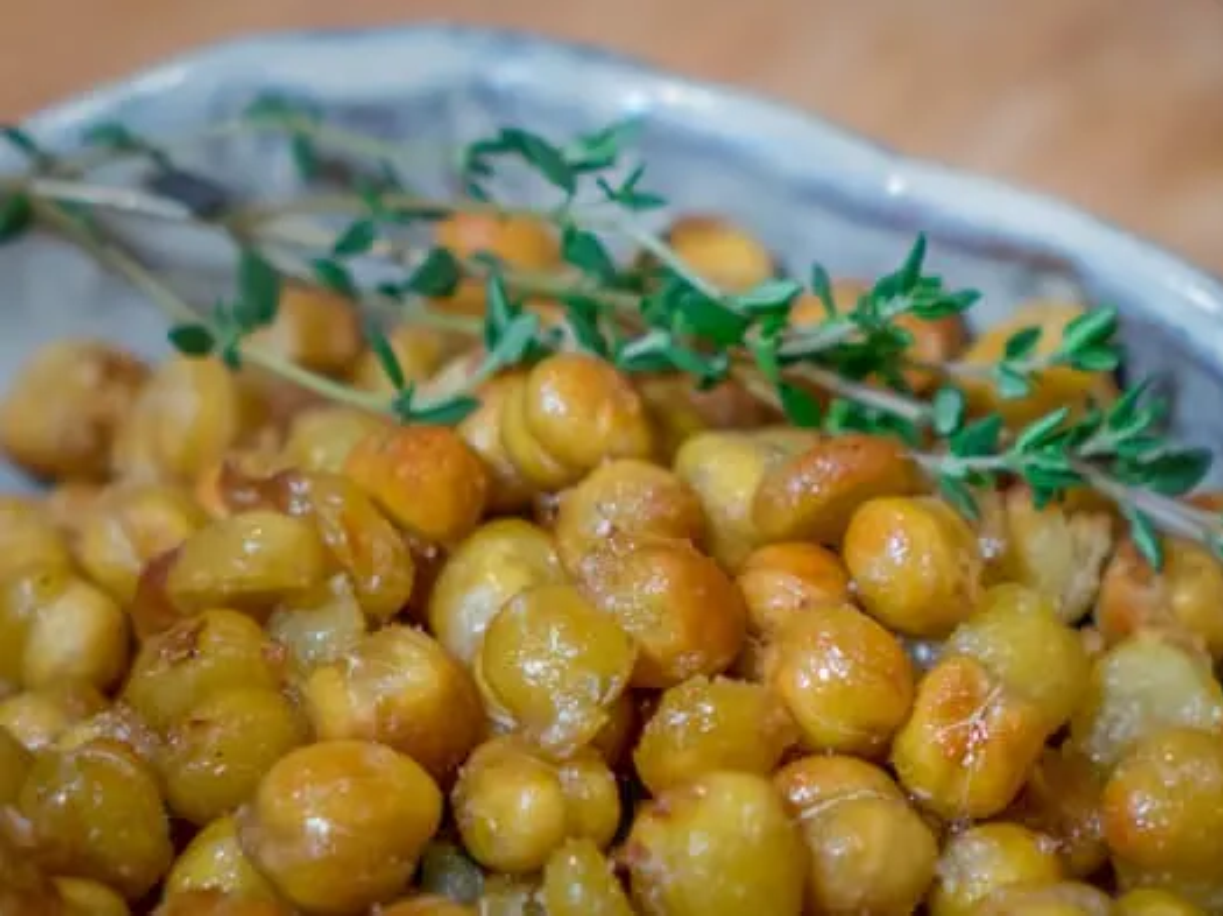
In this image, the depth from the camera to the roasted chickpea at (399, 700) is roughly 0.155 metres.
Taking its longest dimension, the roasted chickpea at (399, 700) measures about 0.010 metres.
